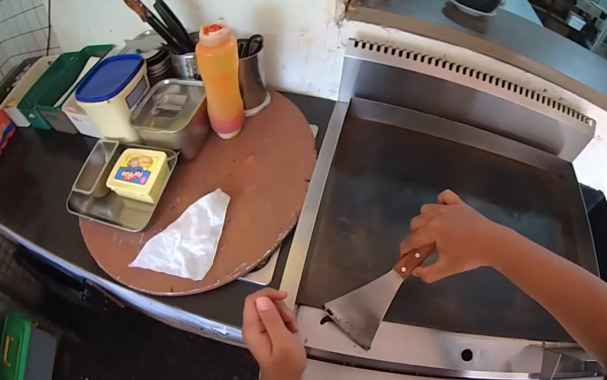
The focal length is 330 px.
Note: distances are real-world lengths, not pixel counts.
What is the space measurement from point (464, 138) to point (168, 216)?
645mm

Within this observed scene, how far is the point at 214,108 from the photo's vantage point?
2.149 feet

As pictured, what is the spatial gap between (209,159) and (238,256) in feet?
0.800

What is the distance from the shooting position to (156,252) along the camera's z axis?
574 millimetres

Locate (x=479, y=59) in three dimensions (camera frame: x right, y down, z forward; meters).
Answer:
(0.382, -0.308, 0.620)

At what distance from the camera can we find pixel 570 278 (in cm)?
25.7

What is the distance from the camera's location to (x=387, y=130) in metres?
0.663

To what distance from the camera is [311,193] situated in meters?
0.558

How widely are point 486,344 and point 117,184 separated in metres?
0.776

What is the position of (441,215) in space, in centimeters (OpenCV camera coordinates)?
(17.7, 3.1, 39.3)

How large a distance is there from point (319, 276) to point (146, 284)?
337mm

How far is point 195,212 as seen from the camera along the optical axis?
24.19 inches

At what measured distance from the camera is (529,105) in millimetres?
561

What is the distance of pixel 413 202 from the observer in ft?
1.937

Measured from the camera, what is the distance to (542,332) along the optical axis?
414 mm

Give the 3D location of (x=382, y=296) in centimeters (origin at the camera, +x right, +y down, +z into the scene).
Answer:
(11.1, 15.1, 43.9)

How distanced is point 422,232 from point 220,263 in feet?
1.185

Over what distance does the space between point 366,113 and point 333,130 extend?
101 millimetres
